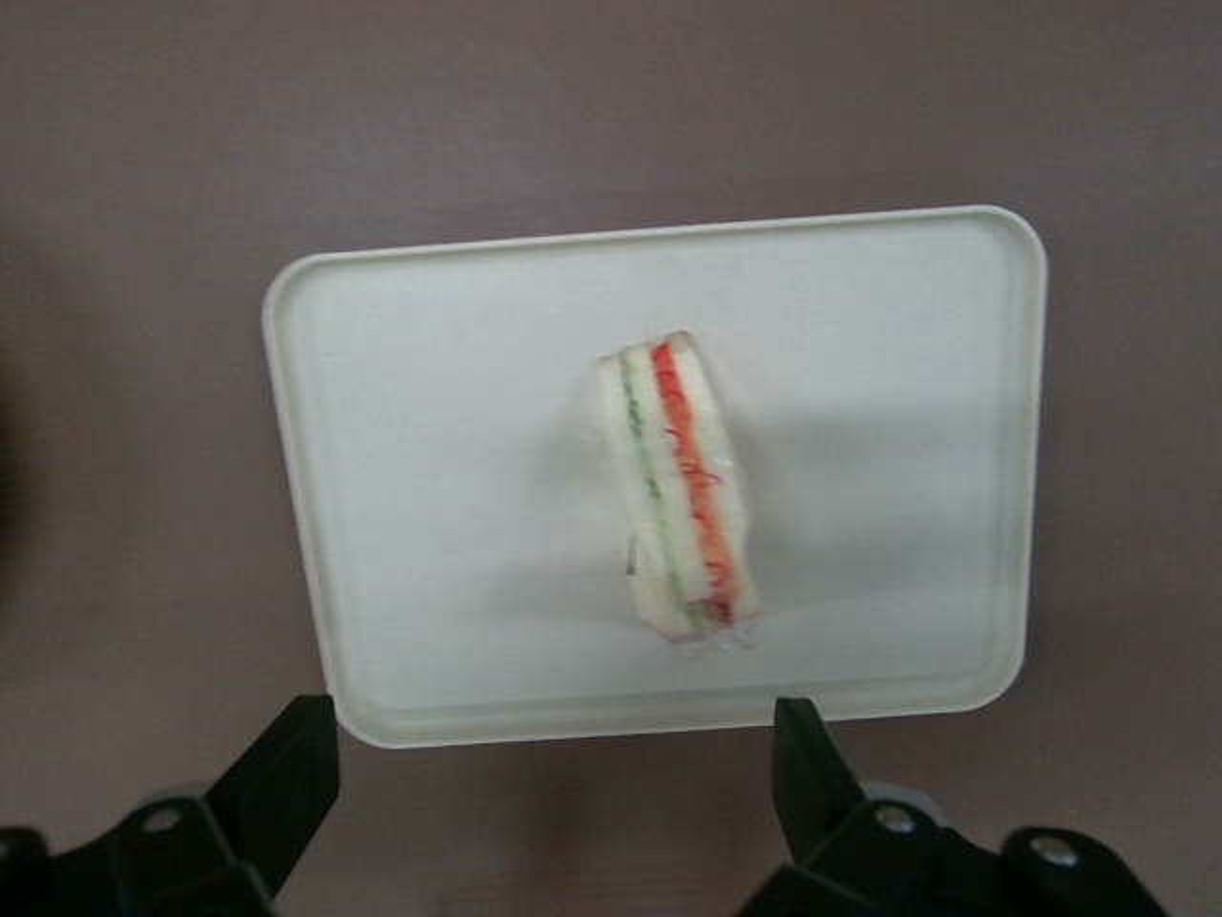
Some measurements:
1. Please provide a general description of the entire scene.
A wrapped sandwich with green and red filling layers rests on a pale rectangular tray with rounded corners. The tray lies on a plain brownish surface. Two black gripper fingers are visible along the lower edge of the view.
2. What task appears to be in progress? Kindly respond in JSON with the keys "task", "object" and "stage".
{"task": "apparently picking up or placing a food item", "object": "wrapped sandwich on a tray", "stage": "gripper open and not holding the sandwich"}
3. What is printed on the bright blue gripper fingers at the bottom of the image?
The gripper fingers are black rather than bright blue, and no printing is visible on them.
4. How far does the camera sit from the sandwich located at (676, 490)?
About 321 mm
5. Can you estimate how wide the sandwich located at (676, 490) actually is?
About 52 mm
